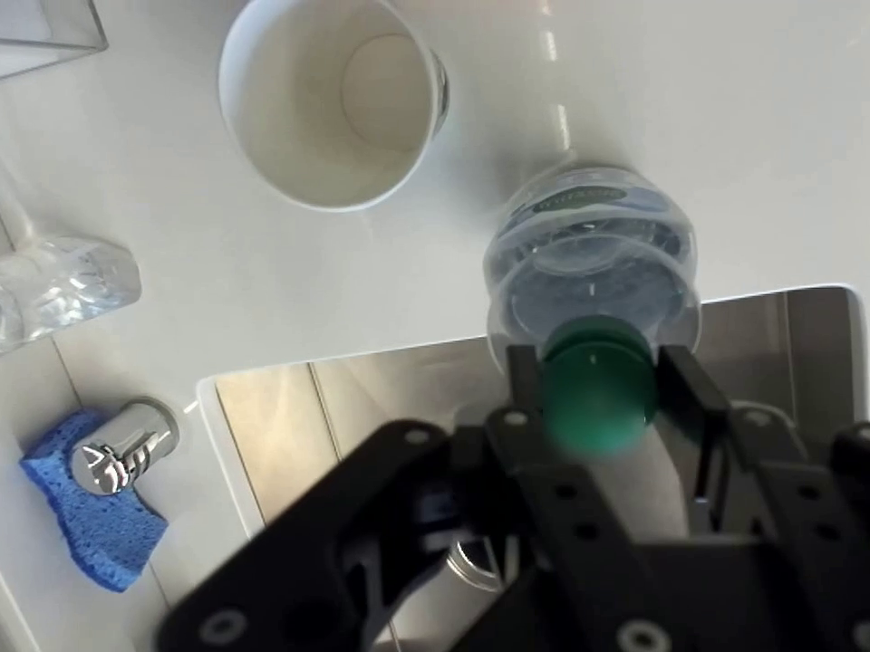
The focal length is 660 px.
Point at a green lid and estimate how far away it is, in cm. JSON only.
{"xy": [598, 389], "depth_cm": 16.9}
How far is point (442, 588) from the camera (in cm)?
71.5
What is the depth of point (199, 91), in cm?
38.1
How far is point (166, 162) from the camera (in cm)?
39.8
